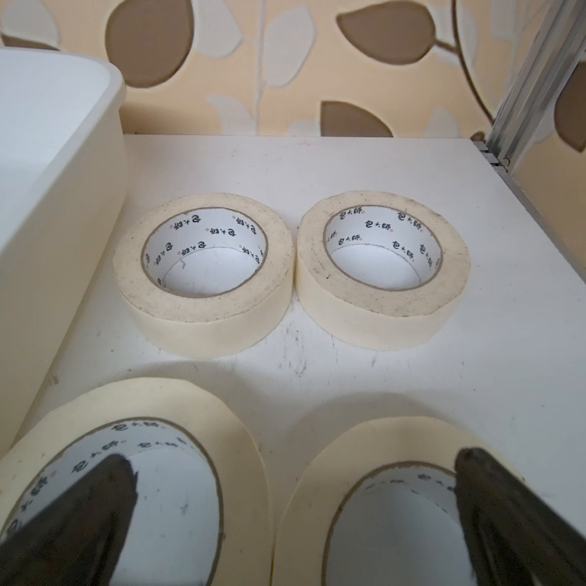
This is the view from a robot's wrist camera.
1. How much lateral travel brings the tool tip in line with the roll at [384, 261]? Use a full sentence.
The sideways correction needed to align the end effector with the roll at [384, 261] is 7.8 centimeters to the right.
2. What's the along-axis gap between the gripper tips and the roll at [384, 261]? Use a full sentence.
The approach depth from the fingertips to the roll at [384, 261] is about 18.7 centimeters.
